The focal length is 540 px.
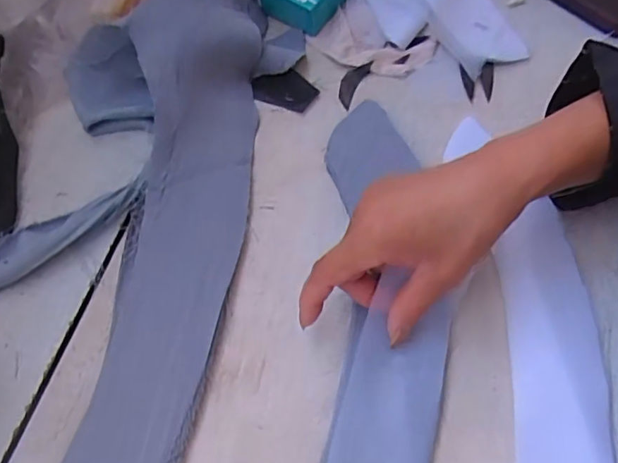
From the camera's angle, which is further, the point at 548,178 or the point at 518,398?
the point at 518,398

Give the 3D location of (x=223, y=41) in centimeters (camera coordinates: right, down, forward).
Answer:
(-6.5, -14.5, 42.5)

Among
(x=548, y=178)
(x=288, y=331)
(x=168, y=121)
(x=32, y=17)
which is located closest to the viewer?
(x=548, y=178)

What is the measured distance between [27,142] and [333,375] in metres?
0.29

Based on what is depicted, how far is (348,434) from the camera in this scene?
0.995ft

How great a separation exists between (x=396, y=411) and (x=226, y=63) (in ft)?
0.93

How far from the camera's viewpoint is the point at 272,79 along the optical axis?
0.43 meters

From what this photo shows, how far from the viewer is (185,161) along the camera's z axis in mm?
385

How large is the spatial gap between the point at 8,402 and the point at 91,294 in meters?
0.08

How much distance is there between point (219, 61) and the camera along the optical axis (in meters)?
0.42

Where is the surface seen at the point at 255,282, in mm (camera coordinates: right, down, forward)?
(-35, 34, 360)

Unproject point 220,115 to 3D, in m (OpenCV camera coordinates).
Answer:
(-0.066, -0.085, 0.409)

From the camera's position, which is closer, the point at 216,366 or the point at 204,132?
the point at 216,366

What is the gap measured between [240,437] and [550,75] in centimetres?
34.7

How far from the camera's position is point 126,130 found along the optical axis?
0.42 metres

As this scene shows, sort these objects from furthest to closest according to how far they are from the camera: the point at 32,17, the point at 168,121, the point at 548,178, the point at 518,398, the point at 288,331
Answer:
the point at 32,17, the point at 168,121, the point at 288,331, the point at 518,398, the point at 548,178

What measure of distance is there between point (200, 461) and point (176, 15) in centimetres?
31.8

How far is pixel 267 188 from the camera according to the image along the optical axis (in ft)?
1.29

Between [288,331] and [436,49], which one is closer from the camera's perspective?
[288,331]

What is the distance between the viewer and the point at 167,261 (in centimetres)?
35.4

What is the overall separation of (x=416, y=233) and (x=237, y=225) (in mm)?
143

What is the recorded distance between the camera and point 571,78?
346mm

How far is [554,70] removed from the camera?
16.59 inches
